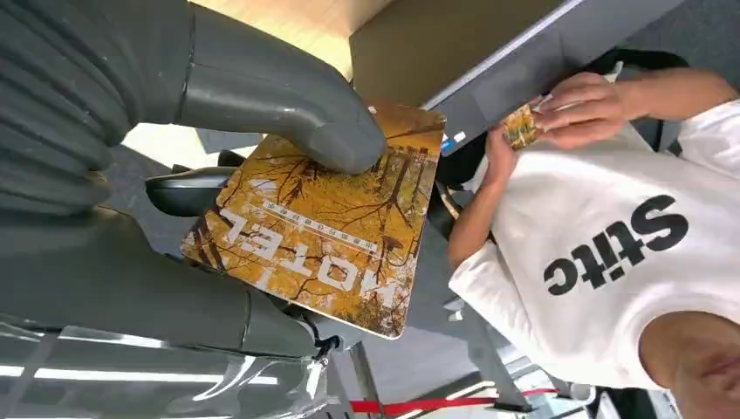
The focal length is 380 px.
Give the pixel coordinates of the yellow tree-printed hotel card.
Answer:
[318,219]

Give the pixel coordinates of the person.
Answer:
[611,244]

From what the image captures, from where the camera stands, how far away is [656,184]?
0.47 meters
